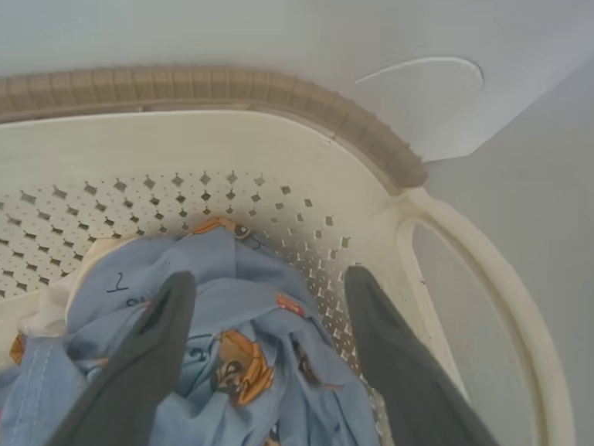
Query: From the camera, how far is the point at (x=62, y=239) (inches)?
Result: The depth is 7.1 inches.
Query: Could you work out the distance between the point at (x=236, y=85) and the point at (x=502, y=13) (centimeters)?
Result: Looks like 10.8 centimeters.
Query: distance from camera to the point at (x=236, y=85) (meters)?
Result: 0.143 meters or so.
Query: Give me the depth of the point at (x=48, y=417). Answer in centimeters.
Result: Somewhere near 14.6 centimeters.
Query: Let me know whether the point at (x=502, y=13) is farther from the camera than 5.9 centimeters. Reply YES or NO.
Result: YES
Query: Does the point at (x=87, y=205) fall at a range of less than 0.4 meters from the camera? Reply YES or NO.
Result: YES
